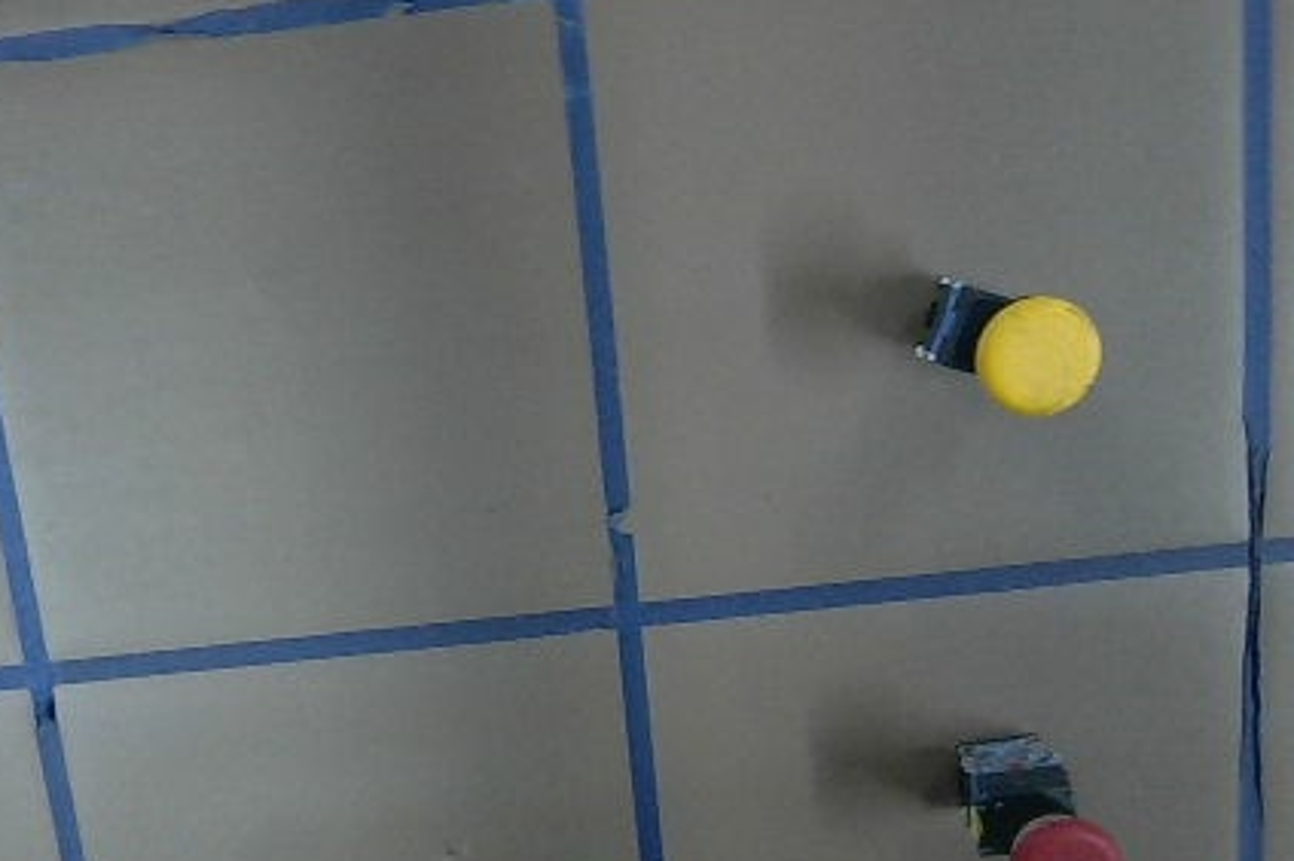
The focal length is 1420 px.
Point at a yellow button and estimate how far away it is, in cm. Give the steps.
Position in the image: (1039, 355)
Endpoints: (978, 355), (1100, 355)
Size in pixels = 1100 − 978 = 122 px
True size ≈ 3.8 cm
Depth = focal length × true size / size in pixels = 1420 × 3.8 / 122 = 44.2 cm
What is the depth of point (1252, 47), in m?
0.50
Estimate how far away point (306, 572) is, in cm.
56.2
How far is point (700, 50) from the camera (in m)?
0.51
